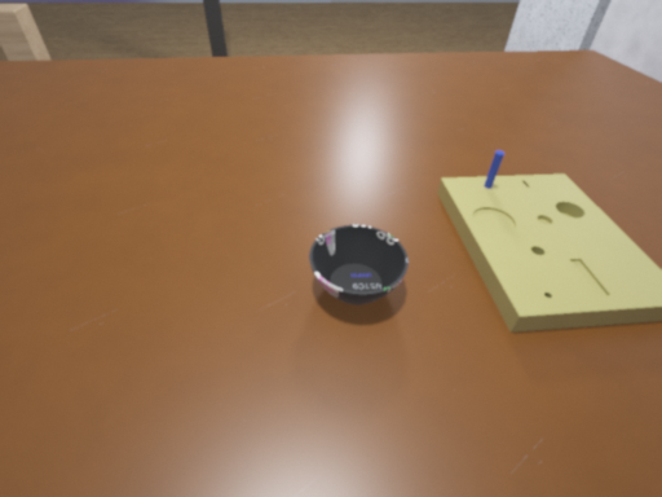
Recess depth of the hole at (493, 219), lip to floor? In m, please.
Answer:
0.003
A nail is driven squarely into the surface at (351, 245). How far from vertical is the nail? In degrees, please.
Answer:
62
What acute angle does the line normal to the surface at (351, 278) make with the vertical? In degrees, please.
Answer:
0
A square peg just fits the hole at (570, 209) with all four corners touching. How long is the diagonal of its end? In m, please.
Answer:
0.031
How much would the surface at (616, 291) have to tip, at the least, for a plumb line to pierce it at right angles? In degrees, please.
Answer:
0
